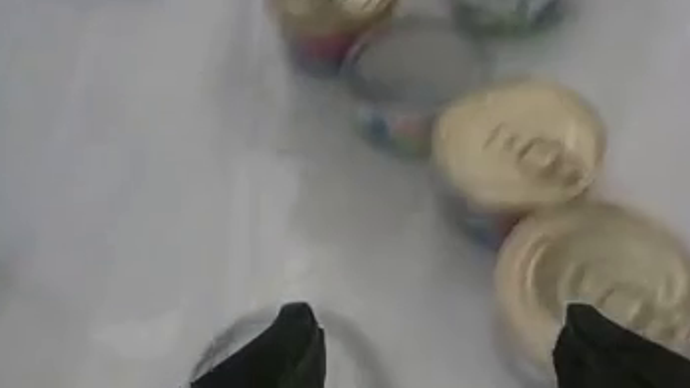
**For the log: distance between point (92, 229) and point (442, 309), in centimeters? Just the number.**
20.7

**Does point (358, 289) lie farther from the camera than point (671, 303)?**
yep

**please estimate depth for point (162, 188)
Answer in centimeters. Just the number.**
39.2

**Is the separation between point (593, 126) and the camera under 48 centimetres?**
yep

